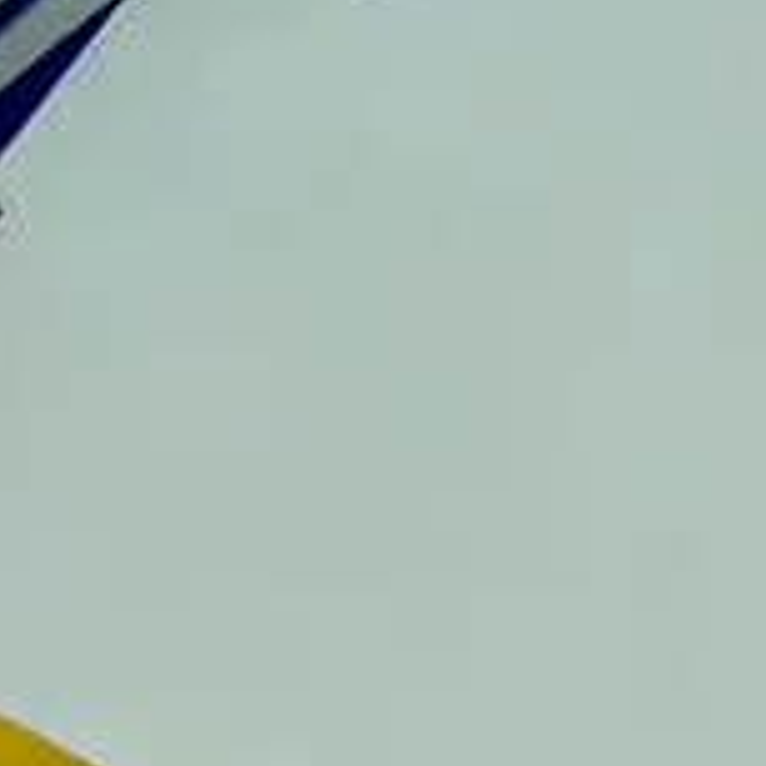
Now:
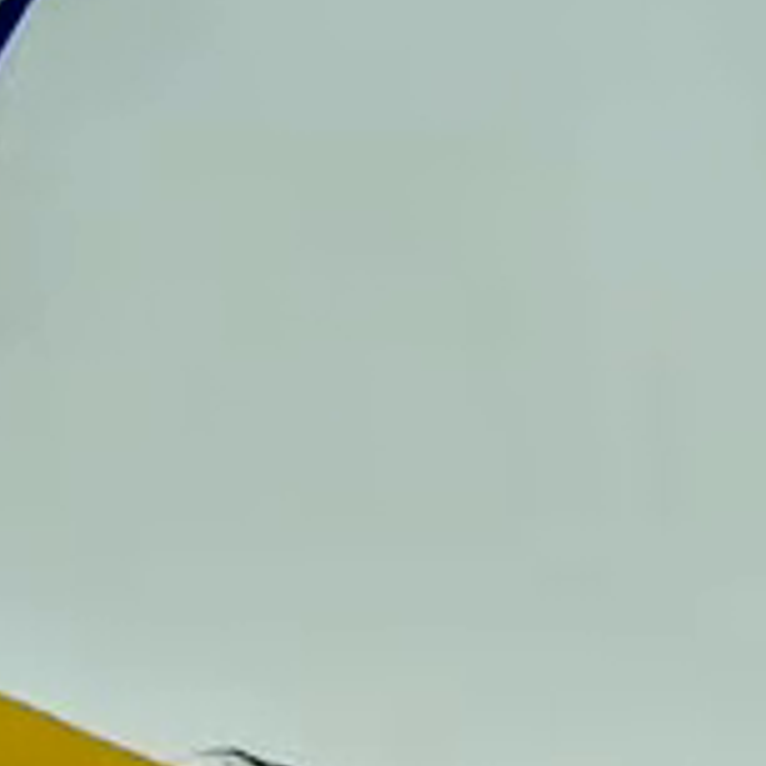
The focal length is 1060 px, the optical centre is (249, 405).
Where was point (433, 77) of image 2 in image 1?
[482, 201]
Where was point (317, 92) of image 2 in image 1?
[363, 204]
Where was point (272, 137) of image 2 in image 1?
[315, 242]
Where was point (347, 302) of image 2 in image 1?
[389, 403]
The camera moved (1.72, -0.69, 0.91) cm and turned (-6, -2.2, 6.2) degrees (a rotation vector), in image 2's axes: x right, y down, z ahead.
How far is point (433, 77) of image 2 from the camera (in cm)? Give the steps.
Match in image 1: (482, 201)
Lens distortion: too large to triangulate
Depth by eye ≈ 23.4 cm
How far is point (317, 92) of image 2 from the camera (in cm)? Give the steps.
Match in image 1: (363, 204)
Lens distortion: too large to triangulate
Depth by eye ≈ 28.0 cm
